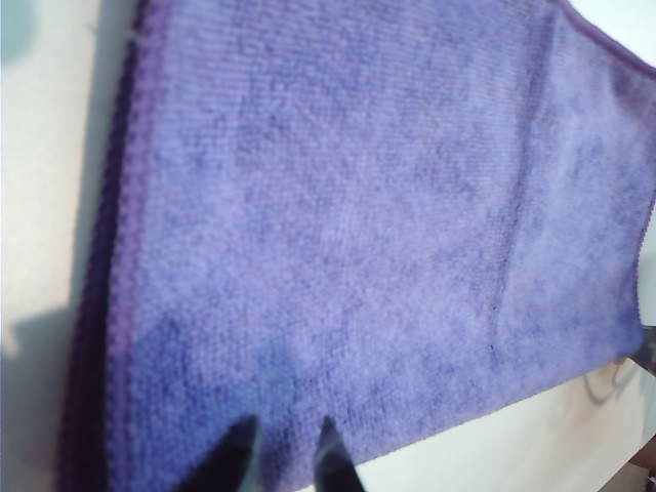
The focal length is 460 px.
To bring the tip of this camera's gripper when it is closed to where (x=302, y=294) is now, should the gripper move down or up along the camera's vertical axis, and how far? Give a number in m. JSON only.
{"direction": "up", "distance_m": 0.025}

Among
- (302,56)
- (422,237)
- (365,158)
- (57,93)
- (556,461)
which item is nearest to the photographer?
(57,93)

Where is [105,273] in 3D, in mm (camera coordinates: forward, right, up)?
(90, -45, -5)

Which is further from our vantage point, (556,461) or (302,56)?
(556,461)

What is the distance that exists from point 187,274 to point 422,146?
0.266 feet

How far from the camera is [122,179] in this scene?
0.289ft

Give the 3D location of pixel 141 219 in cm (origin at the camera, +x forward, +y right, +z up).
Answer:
(9.0, -3.8, 0.5)

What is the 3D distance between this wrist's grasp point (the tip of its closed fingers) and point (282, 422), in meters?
0.029

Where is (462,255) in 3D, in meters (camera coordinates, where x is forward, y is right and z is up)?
(0.170, 0.046, -0.003)

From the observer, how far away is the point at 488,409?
0.198 m

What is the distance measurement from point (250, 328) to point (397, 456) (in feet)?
0.319

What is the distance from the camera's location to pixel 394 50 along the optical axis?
4.94 inches

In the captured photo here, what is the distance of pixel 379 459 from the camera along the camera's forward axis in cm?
16.9

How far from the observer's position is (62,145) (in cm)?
8.4

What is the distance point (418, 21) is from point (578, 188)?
5.35 inches

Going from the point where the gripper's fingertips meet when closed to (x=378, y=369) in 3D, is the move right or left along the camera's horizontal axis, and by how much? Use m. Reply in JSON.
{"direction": "right", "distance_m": 0.023}

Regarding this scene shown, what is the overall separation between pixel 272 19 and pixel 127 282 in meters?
0.063

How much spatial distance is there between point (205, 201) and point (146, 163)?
0.046 feet

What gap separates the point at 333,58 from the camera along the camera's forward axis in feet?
0.373

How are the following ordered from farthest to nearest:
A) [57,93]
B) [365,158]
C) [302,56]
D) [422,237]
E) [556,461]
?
[556,461], [422,237], [365,158], [302,56], [57,93]

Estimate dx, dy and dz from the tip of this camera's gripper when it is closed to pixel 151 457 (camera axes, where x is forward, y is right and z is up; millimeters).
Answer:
(3, -29, -6)

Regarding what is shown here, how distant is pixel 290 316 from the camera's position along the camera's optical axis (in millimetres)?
121

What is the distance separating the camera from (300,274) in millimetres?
122

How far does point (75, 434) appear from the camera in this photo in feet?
0.307

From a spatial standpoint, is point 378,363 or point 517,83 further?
point 517,83

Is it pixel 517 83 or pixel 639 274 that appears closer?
pixel 517 83

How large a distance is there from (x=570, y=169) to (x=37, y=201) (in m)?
0.208
